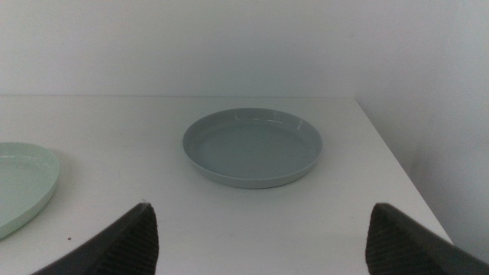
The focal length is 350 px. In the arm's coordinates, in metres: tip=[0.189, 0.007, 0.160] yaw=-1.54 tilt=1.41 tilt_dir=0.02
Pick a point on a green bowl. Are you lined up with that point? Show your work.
Green bowl: at (22, 183)
Where the gripper would land if it went straight down: below the image
Error right in the image ≈ -0.254 m
Error up in the image ≈ 0.230 m
Image right, in the arm's axes = (cos(yaw), sin(yaw)) = (cos(-1.54), sin(-1.54)) = (0.031, -1.000)
Image up, in the arm's axes = (-sin(yaw), cos(yaw)) = (1.000, 0.031)
Move = error right × image right + error up × image up = -0.254 × (0.031, -1.000) + 0.230 × (1.000, 0.031) = (0.222, 0.261) m
Goal = tip + move = (0.189, 0.007) + (0.222, 0.261) = (0.411, 0.268) m
Distance to move = √(0.222² + 0.261²) = 0.343 m
Lined up (within 0.02 m)? 0.343 ≥ 0.02, so no
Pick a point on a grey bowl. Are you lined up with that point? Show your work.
Grey bowl: at (252, 147)
Where the gripper would land if it went straight down: below the image
Error right in the image ≈ 0.010 m
Error up in the image ≈ 0.326 m
Image right, in the arm's axes = (cos(yaw), sin(yaw)) = (cos(-1.54), sin(-1.54)) = (0.031, -1.000)
Image up, in the arm's axes = (-sin(yaw), cos(yaw)) = (1.000, 0.031)
Move = error right × image right + error up × image up = 0.010 × (0.031, -1.000) + 0.326 × (1.000, 0.031) = (0.326, 0.000) m
Goal = tip + move = (0.189, 0.007) + (0.326, 0.000) = (0.515, 0.007) m
Distance to move = √(0.326² + 0.000²) = 0.326 m
Lined up (within 0.02 m)? 0.326 ≥ 0.02, so no
